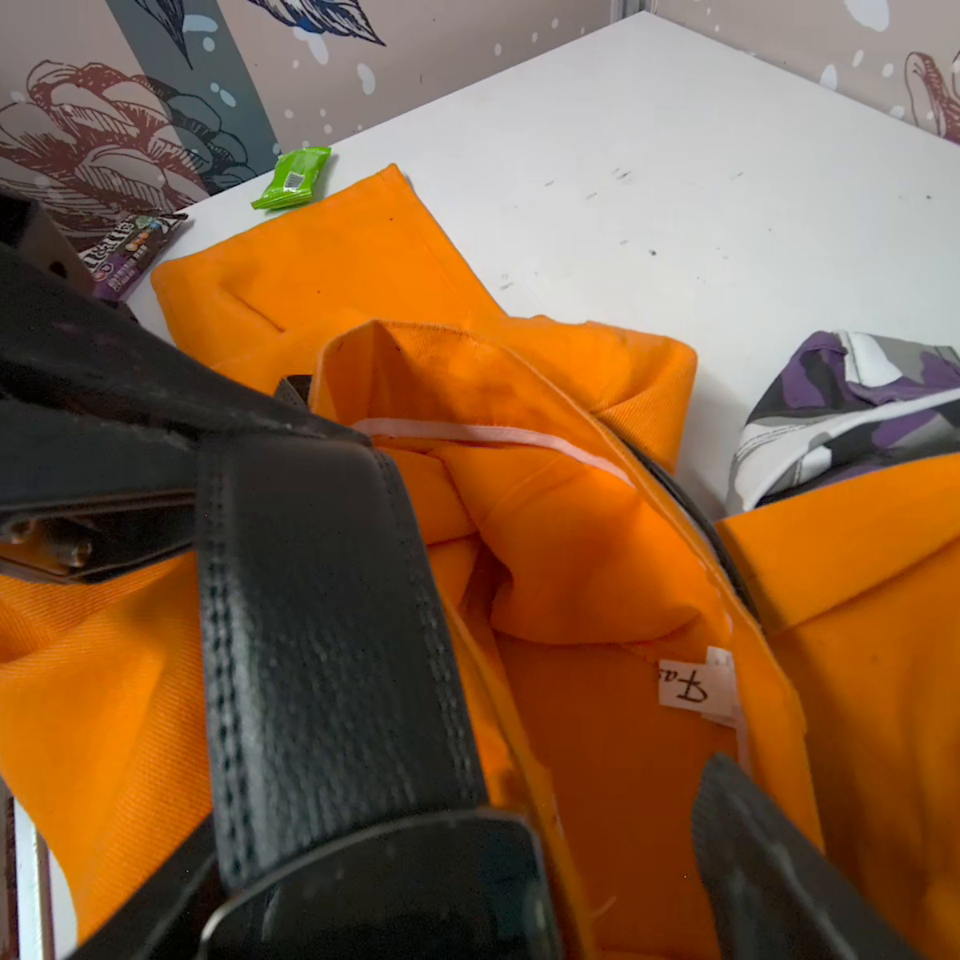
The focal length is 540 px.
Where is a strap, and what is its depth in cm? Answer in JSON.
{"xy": [337, 711], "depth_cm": 7.0}
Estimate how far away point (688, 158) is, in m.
0.456
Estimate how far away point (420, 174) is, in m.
0.488
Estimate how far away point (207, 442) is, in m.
0.099
